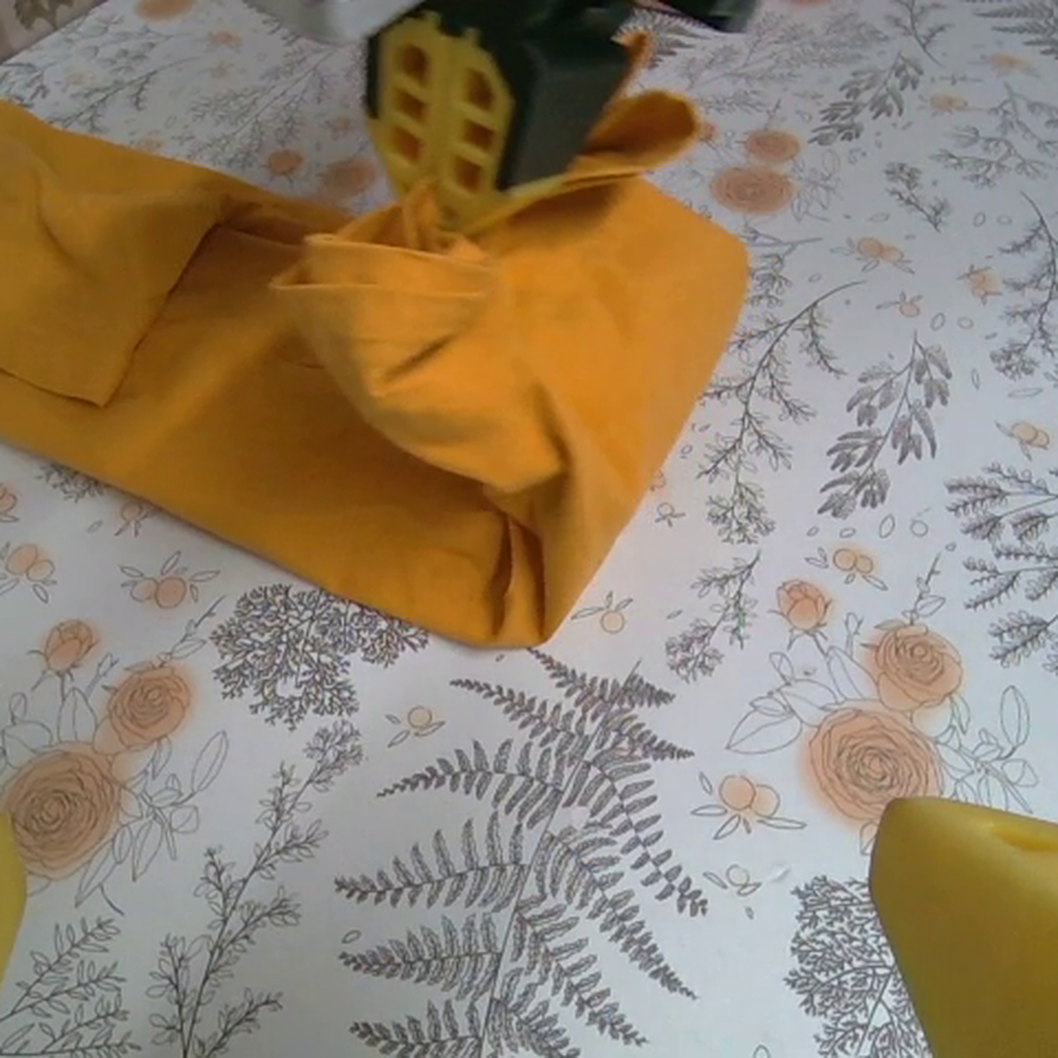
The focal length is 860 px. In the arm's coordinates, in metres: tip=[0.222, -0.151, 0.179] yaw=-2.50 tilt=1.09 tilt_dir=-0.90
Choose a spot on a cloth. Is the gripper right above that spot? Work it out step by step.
Cloth: pixel (428, 417)
Where the gripper would land: (484, 1027)
Gap right in the image ≈ -0.006 m
Gap up in the image ≈ 0.128 m
Image right, in the arm's axes = (cos(yaw), sin(yaw)) = (cos(-2.50), sin(-2.50)) = (-0.801, -0.598)
Image up, in the arm's axes = (-sin(yaw), cos(yaw)) = (0.598, -0.801)
Move = gap right × image right + gap up × image up = -0.006 × (-0.801, -0.598) + 0.128 × (0.598, -0.801) = (0.081, -0.099) m
New position = tip + move = (0.222, -0.151) + (0.081, -0.099) = (0.303, -0.250) m
Length of the move = √(0.081² + (-0.099)²) = 0.128 m
Lined up (within 0.02 m)? 0.128 ≥ 0.02, so no
